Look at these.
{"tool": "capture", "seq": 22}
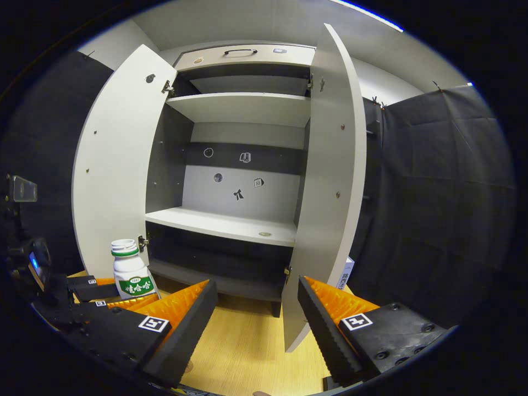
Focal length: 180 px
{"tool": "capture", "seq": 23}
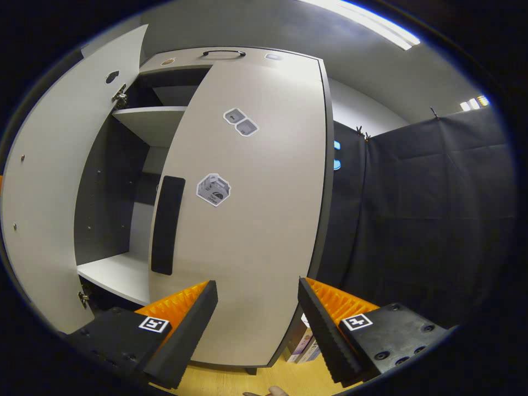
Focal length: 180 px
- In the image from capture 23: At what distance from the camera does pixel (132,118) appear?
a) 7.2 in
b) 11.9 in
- b) 11.9 in
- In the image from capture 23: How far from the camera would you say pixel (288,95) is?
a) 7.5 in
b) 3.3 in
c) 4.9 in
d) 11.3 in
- d) 11.3 in
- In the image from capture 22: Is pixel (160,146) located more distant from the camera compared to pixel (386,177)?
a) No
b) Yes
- a) No
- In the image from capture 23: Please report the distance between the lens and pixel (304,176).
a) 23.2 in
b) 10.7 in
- b) 10.7 in
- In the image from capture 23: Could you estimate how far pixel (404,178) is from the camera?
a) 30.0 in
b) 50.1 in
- a) 30.0 in
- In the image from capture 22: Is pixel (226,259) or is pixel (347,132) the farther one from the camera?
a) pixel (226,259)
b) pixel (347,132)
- a) pixel (226,259)
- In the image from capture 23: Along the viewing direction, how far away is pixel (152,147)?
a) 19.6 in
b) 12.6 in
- a) 19.6 in
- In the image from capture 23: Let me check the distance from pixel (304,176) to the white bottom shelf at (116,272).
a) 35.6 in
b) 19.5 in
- b) 19.5 in
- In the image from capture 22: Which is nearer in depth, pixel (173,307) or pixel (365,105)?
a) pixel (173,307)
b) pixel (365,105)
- a) pixel (173,307)
